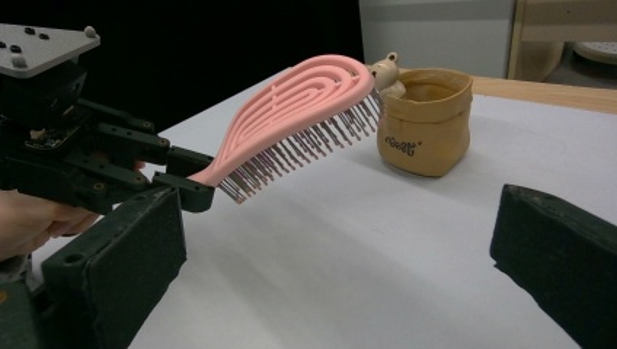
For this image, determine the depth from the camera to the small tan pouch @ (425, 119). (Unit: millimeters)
~252 mm.
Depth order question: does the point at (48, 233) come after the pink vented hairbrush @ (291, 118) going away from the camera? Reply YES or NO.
YES.
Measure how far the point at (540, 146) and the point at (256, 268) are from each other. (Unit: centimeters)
~27.6 cm.
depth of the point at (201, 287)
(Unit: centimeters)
~25.0 cm.
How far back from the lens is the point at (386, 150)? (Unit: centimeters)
~30.2 cm.
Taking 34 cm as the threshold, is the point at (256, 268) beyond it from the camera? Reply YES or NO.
NO.
